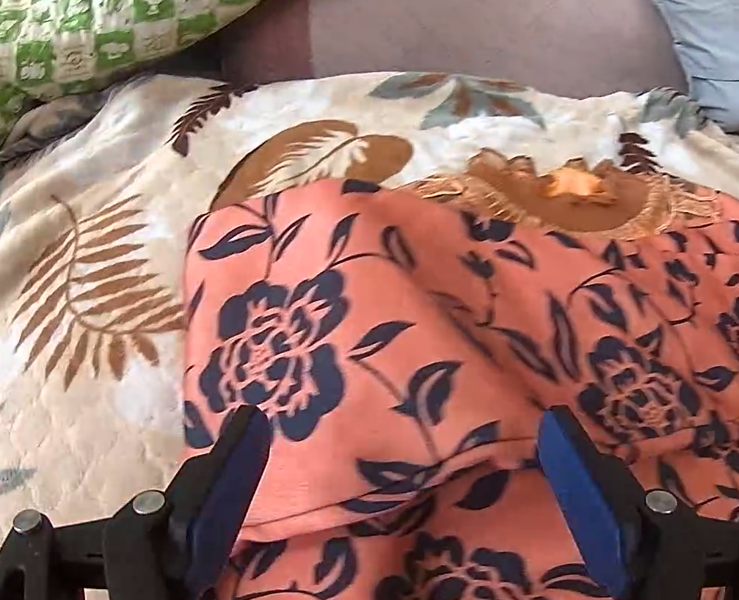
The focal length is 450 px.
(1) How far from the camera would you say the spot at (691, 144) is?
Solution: 352 mm
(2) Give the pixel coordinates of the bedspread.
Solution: (34, 362)
